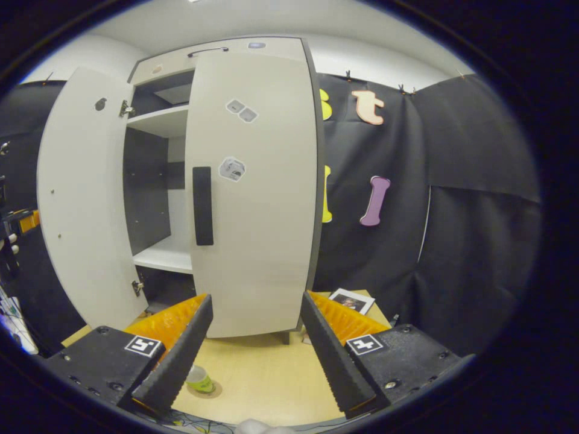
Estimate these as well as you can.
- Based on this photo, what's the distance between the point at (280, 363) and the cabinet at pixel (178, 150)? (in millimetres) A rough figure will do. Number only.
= 893
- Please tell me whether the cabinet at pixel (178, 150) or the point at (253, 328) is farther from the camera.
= cabinet at pixel (178, 150)
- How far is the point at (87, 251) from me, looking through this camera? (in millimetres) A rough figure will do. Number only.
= 238
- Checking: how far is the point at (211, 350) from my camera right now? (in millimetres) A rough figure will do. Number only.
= 421
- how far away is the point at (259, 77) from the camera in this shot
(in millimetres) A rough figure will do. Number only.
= 280
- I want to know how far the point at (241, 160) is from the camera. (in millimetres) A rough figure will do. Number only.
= 309
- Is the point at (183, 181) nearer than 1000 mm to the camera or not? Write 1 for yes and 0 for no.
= 1
